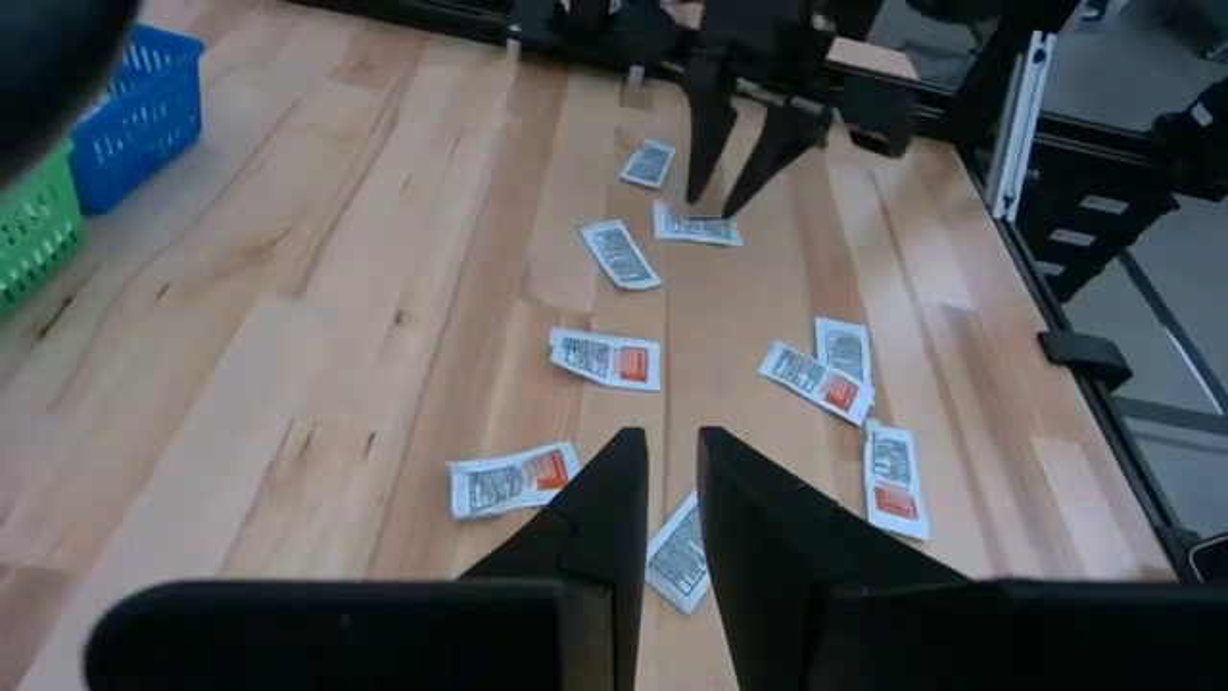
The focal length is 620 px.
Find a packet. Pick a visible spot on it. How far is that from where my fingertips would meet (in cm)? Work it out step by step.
Where the fingertips would meet: pixel (675, 460), depth ≈ 11.0 cm
Packet: pixel (701, 229), depth ≈ 42.6 cm
Ahead = object depth − fingertip depth = 42.6 − 11.0 = 31.6 cm
Right of the fingertips ≈ 4.7 cm
Down from the fingertips ≈ -10.3 cm
Distance = √(ahead² + right² + down²) = √(31.6² + 4.7² + (-10.3)²) = 33.6 cm
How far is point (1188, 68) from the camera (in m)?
3.133
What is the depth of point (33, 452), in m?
0.253
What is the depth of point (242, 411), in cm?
28.1
